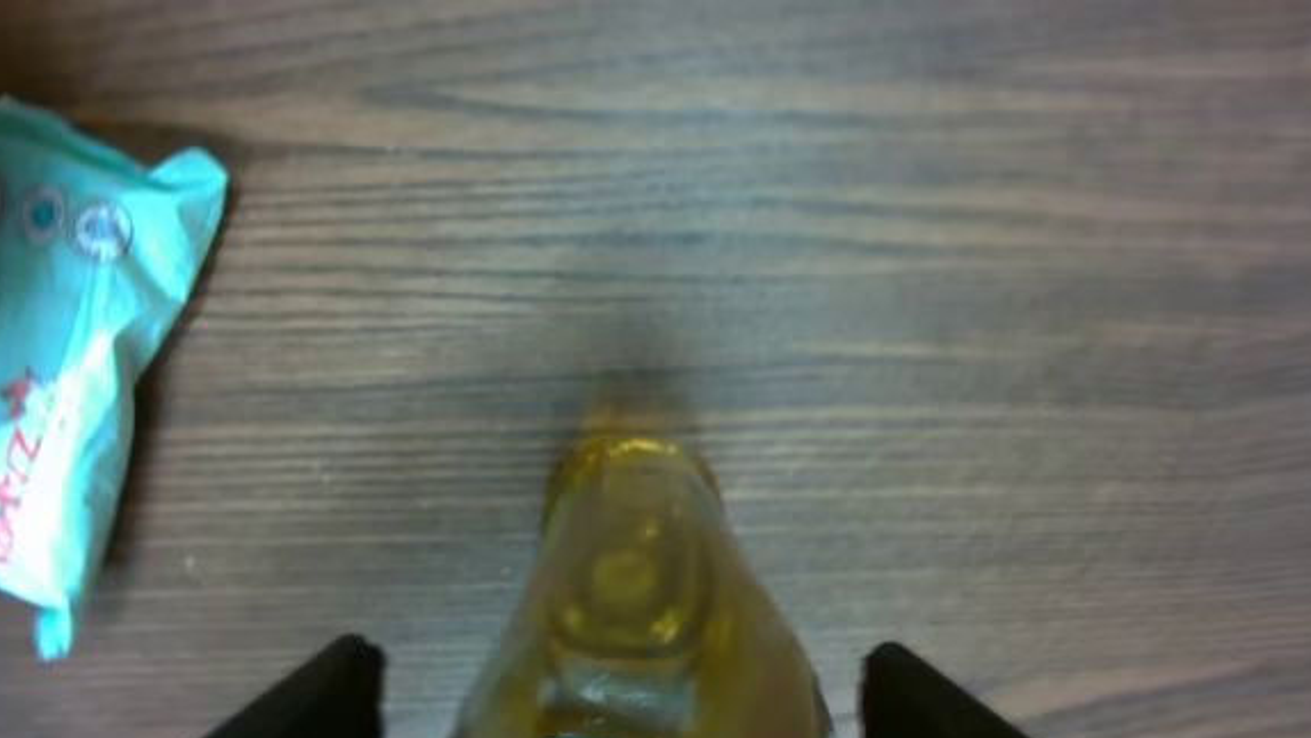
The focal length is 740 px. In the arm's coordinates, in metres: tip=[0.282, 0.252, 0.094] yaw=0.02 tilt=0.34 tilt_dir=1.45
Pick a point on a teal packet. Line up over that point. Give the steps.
Teal packet: pixel (76, 229)
Where the gripper would land: (622, 503)
Error right in the picture ≈ -0.121 m
Error up in the picture ≈ 0.066 m
Picture right, in the arm's axes = (cos(yaw), sin(yaw)) = (cos(0.02), sin(0.02)) = (1.000, 0.020)
Picture up, in the arm's axes = (-sin(yaw), cos(yaw)) = (-0.020, 1.000)
Move = error right × picture right + error up × picture up = -0.121 × (1.000, 0.020) + 0.066 × (-0.020, 1.000) = (-0.122, 0.064) m
New position = tip + move = (0.282, 0.252) + (-0.122, 0.064) = (0.160, 0.316) m
Distance to move = √((-0.122)² + 0.064²) = 0.138 m
Lined up already (within 0.02 m)? 0.138 ≥ 0.02, so no
